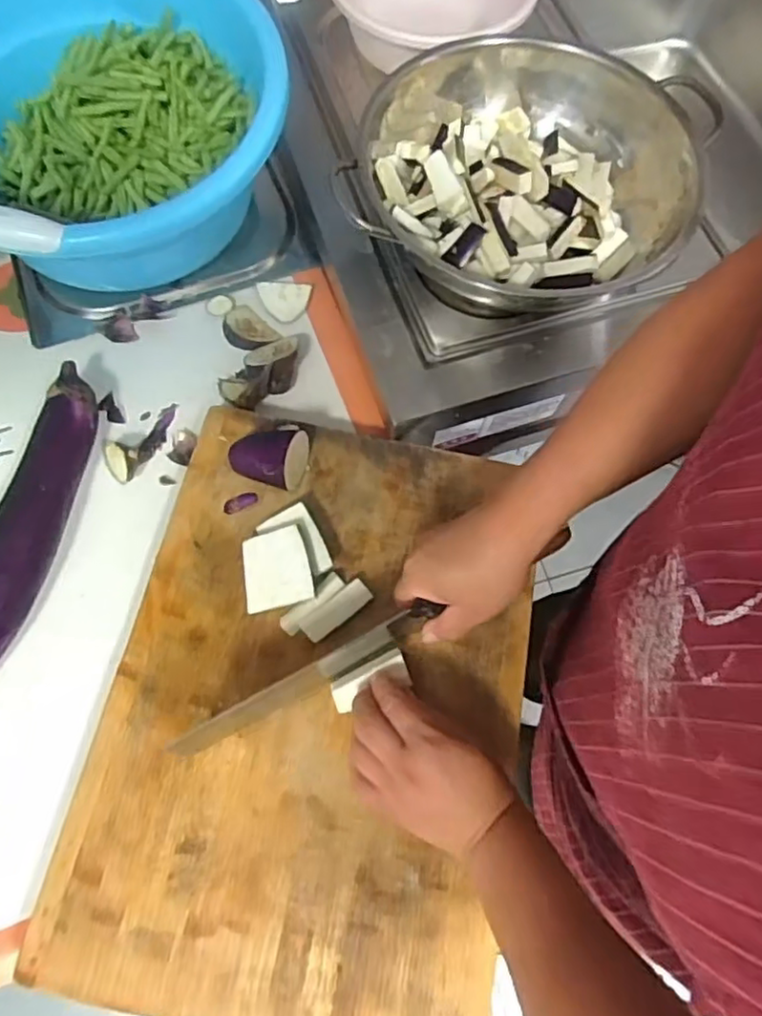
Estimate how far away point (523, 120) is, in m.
0.592
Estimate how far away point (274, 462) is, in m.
0.535
